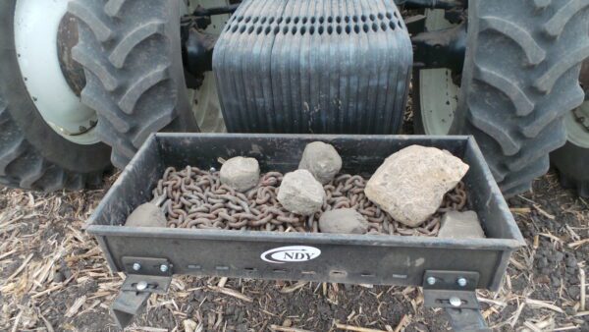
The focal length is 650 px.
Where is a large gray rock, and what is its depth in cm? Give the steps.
Pixel: (414, 183)
Endpoints: (373, 201), (460, 160)
Span in the image = √((460 − 373)² + (201 − 160)²) = 96 px
Real span ≈ 20.8 cm
Depth = focal length × real span ÷ span in the image = 650 × 20.8 ÷ 96 = 140.8 cm
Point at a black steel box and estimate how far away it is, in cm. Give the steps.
Pixel: (331, 246)
Endpoints: (98, 207), (516, 228)
Span in the image = √((516 − 98)² + (228 − 207)²) = 419 px
Real span ≈ 83.1 cm
Depth = focal length × real span ÷ span in the image = 650 × 83.1 ÷ 419 = 128.9 cm
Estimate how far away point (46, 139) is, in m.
1.927
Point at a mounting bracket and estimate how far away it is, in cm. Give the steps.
Pixel: (139, 287)
Endpoints: (115, 320), (161, 258)
Span in the image = √((161 − 115)² + (320 − 258)²) = 77 px
Real span ≈ 15.5 cm
Depth = focal length × real span ÷ span in the image = 650 × 15.5 ÷ 77 = 130.8 cm
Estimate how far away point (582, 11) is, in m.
1.425
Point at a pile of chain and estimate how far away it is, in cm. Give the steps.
Pixel: (265, 207)
Endpoints: (153, 193), (462, 207)
Span in the image = √((462 − 153)² + (207 − 193)²) = 309 px
Real span ≈ 70.9 cm
Depth = focal length × real span ÷ span in the image = 650 × 70.9 ÷ 309 = 149.1 cm
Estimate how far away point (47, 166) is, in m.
1.974
